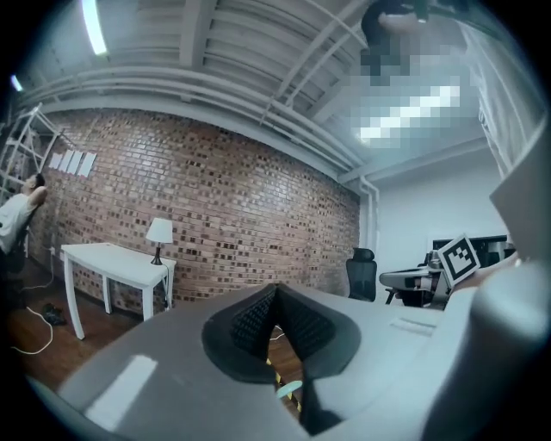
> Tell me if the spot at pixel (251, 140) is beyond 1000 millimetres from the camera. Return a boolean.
true
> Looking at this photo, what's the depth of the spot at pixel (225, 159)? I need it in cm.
approx. 136.9 centimetres
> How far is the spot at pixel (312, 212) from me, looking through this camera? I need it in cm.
approx. 187.3 centimetres
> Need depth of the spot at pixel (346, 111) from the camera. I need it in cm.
approx. 137.8 centimetres
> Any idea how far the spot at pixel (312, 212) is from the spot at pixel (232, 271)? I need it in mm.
approx. 1342 millimetres
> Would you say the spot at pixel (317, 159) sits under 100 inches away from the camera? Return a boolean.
true
